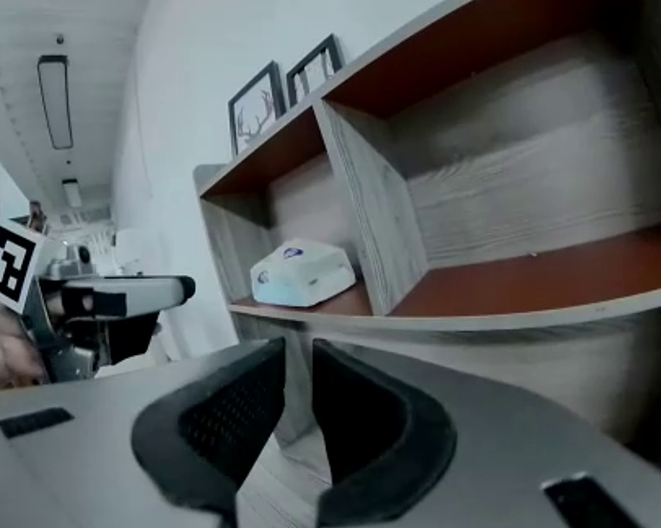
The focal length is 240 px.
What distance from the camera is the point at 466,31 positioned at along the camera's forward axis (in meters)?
0.129

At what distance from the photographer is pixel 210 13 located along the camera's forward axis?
42.2 cm

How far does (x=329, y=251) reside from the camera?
0.321 metres

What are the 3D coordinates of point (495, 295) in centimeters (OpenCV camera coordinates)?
(13.3, 2.9, 18.4)

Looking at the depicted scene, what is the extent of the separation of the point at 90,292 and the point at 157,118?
1.137 metres

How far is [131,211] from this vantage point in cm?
169.2

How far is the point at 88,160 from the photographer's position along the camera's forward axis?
2.082 m

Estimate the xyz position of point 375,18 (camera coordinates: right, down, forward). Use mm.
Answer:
(72, -325, 234)

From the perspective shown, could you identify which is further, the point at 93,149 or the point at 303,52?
the point at 93,149

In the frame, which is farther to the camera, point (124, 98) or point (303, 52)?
point (124, 98)

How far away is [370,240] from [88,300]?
0.244 meters

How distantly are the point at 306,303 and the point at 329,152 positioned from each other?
176 millimetres

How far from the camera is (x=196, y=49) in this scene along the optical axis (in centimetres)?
50.7

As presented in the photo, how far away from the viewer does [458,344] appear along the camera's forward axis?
1.038 feet

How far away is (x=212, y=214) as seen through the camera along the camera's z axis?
41.0 centimetres

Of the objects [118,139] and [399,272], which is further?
[118,139]

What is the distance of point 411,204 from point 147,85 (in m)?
1.466

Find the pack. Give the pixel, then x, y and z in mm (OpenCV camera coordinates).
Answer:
(305,276), at (-30, 15, 297)
